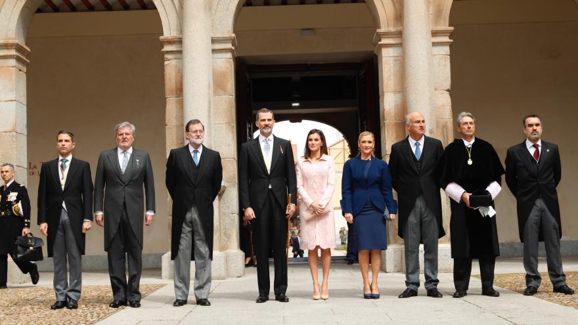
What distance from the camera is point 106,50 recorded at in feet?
48.4

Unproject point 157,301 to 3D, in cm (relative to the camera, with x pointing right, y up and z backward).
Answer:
(-127, -133, -726)

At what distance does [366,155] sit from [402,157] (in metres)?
0.41

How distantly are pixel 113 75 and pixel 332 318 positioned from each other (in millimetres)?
10341

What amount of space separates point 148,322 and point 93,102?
9803mm

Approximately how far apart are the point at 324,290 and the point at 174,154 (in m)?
1.86

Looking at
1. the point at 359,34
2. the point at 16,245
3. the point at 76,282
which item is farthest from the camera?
the point at 359,34

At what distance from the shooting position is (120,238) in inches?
269

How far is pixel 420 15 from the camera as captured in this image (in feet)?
33.2

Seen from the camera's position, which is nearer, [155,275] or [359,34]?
[155,275]

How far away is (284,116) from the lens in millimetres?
21469

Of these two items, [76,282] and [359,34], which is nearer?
[76,282]

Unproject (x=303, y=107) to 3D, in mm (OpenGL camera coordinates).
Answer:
(388, 1448, -19828)

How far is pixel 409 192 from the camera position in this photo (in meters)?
7.17

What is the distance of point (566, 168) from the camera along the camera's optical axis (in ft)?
47.0

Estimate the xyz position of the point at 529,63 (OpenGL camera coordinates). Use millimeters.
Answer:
(4594, 1898, -14461)

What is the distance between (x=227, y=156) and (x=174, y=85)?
1243 mm

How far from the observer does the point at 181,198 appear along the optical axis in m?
6.92

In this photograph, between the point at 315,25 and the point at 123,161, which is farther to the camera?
the point at 315,25

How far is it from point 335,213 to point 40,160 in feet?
117

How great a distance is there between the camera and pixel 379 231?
692 cm

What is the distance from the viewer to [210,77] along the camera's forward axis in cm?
1018

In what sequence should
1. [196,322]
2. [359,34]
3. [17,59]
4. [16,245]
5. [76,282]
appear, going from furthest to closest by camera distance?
[359,34] > [17,59] > [16,245] > [76,282] > [196,322]
